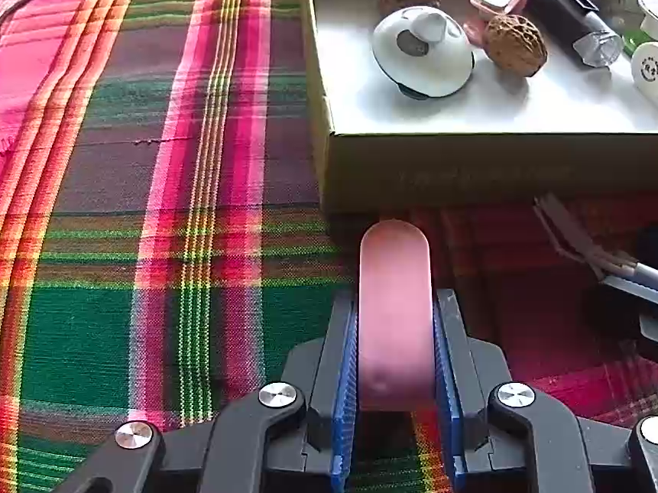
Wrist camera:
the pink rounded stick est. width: 0.7 in.
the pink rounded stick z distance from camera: 4.5 in.
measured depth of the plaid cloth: 5.0 in.
